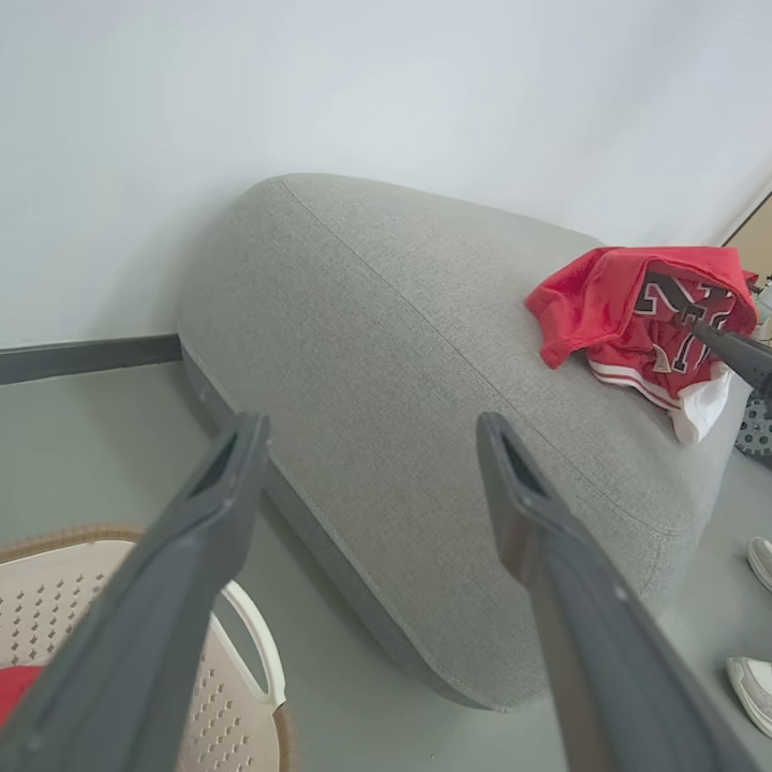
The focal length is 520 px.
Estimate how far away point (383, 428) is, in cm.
44.0
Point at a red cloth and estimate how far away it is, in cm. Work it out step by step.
Pixel: (609, 301)
Endpoints: (641, 248), (641, 391)
Apparent size = 391 - 248 = 143 px
Physical size ≈ 12.3 cm
Distance from the camera = focal length × physical size / apparent size = 520 × 12.3 / 143 = 44.7 cm
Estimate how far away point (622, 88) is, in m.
0.926
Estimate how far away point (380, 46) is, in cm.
54.7
